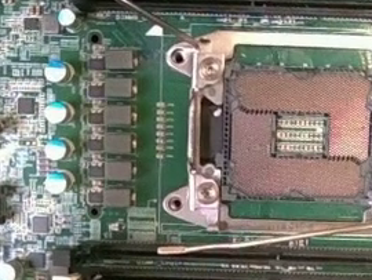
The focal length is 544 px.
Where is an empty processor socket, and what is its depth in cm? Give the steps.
Position in the image: (296, 134)
Edge pixels: (299, 197), (302, 70)
Size in the image = √((302 − 299)² + (197 − 70)²) = 127 px
Real size ≈ 4.8 cm
Depth = focal length × real size ÷ size in the image = 544 × 4.8 ÷ 127 = 20.6 cm
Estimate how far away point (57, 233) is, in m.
0.216
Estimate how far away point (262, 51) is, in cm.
20.5
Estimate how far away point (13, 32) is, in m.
0.207
